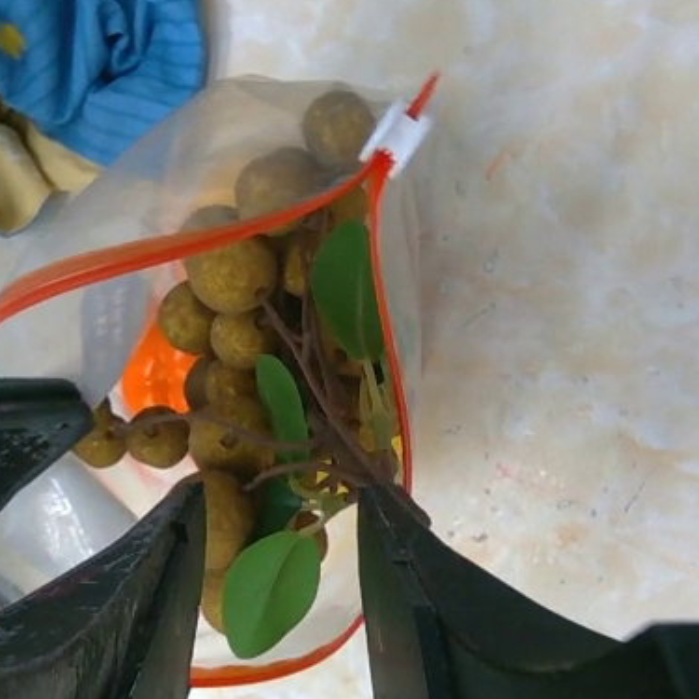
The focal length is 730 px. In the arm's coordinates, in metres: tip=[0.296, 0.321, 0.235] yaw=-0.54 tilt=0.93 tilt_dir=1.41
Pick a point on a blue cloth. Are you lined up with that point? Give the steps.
Blue cloth: at (105, 15)
Going straight down, the gripper lands at: (495, 424)
Gap right in the picture ~ -0.195 m
Gap up in the picture ~ 0.211 m
Picture right, in the arm's axes = (cos(yaw), sin(yaw)) = (cos(-0.54), sin(-0.54)) = (0.858, -0.514)
Picture up, in the arm's axes = (-sin(yaw), cos(yaw)) = (0.514, 0.858)
Move = gap right * picture right + gap up * picture up = -0.195 * (0.858, -0.514) + 0.211 * (0.514, 0.858) = (-0.059, 0.281) m
Goal = tip + move = (0.296, 0.321) + (-0.059, 0.281) = (0.237, 0.602) m
Length of the move = sqrt((-0.059)**2 + 0.281**2) = 0.287 m
Lined up (within 0.02 m)? 0.287 >= 0.02, so no
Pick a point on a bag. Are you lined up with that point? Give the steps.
Bag: at (220, 291)
Going straight down, the gripper lands at: (495, 424)
Gap right in the picture ~ -0.042 m
Gap up in the picture ~ 0.047 m
Picture right, in the arm's axes = (cos(yaw), sin(yaw)) = (cos(-0.54), sin(-0.54)) = (0.858, -0.514)
Picture up, in the arm's axes = (-sin(yaw), cos(yaw)) = (0.514, 0.858)
Move = gap right * picture right + gap up * picture up = -0.042 * (0.858, -0.514) + 0.047 * (0.514, 0.858) = (-0.012, 0.062) m
Goal = tip + move = (0.296, 0.321) + (-0.012, 0.062) = (0.284, 0.383) m
Length of the move = sqrt((-0.012)**2 + 0.062**2) = 0.063 m
Lined up (within 0.02 m)? 0.063 >= 0.02, so no
